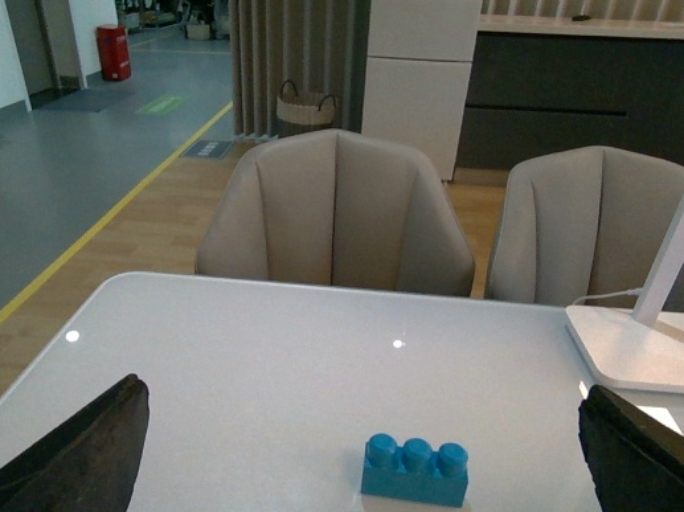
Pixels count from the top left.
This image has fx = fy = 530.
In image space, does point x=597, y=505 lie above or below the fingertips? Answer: Below.
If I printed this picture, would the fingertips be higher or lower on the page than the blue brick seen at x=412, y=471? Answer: Higher.
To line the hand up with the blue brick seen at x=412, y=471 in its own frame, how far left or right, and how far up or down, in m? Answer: Right: 0.081 m, then down: 0.312 m.
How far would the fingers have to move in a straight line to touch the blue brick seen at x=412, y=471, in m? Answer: 0.408 m.
